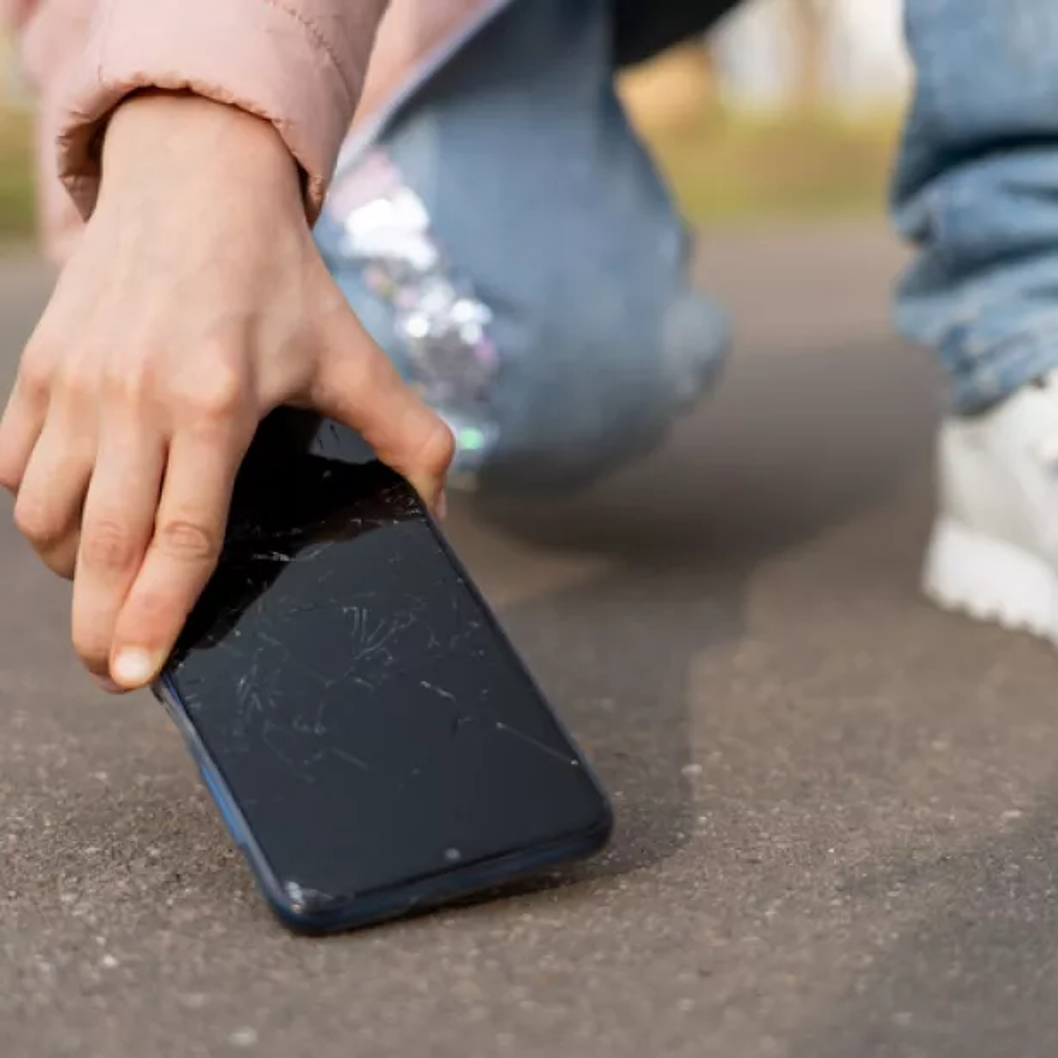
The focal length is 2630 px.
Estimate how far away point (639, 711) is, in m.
0.676
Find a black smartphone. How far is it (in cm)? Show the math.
Location: (367, 702)
Edge pixels: (248, 455), (465, 893)
Size in pixels = sqrt((465 - 248)**2 + (893 - 455)**2) = 489 px
Physical size ~ 10.1 cm
Depth = focal length * physical size / size in pixels = 2630 * 10.1 / 489 = 54.3 cm
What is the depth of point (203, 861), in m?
0.559
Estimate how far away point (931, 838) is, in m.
0.567
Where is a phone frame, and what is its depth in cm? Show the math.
Location: (420, 885)
Edge pixels: (227, 830), (609, 802)
Size in pixels = sqrt((609 - 227)**2 + (830 - 802)**2) = 383 px
Physical size ~ 7.5 cm
Depth = focal length * physical size / size in pixels = 2630 * 7.5 / 383 = 51.5 cm
